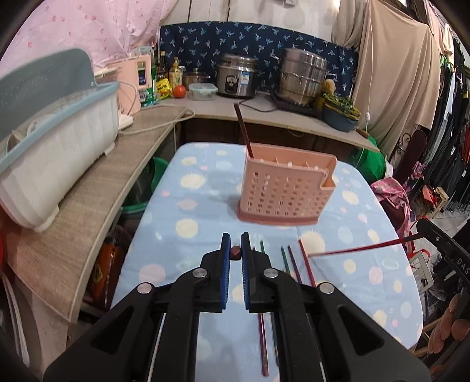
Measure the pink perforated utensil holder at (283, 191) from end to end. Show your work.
True span ≈ 15.9 cm
Edge pixels: (282, 225), (293, 148)
Span in the image = √((293 - 282)² + (225 - 148)²) = 78 px
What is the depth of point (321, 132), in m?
0.76
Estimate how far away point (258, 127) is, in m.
0.84
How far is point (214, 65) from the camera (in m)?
1.04
